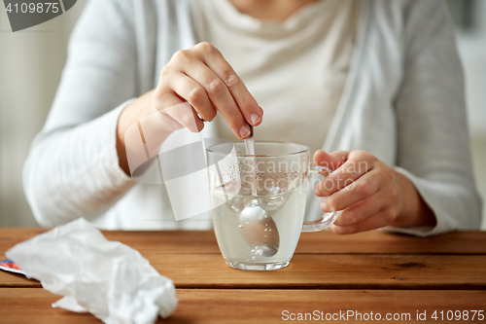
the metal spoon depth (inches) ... 20.0
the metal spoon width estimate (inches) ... 1.0
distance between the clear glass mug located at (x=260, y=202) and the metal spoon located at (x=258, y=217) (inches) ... 0.5
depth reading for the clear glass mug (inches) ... 20.0
